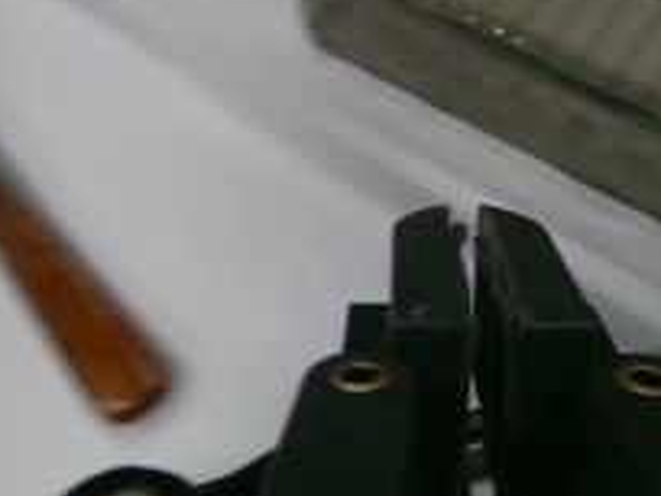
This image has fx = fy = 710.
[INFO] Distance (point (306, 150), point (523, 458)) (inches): 5
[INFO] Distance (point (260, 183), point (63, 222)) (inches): 2
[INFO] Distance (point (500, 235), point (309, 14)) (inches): 4
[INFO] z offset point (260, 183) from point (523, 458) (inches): 4
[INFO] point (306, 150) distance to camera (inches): 7
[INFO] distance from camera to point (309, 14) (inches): 7
